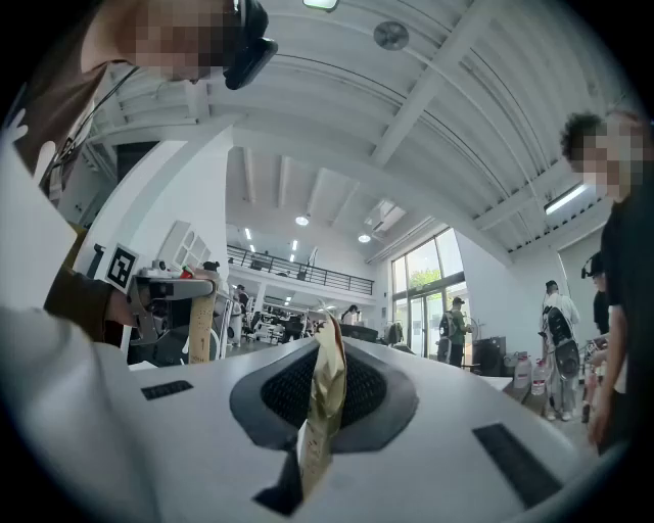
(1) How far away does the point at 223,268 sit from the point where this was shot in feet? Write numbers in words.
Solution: Twelve feet.
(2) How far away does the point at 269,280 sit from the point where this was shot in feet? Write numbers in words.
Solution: Twenty feet.
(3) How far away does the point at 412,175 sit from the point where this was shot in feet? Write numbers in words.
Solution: Five feet.
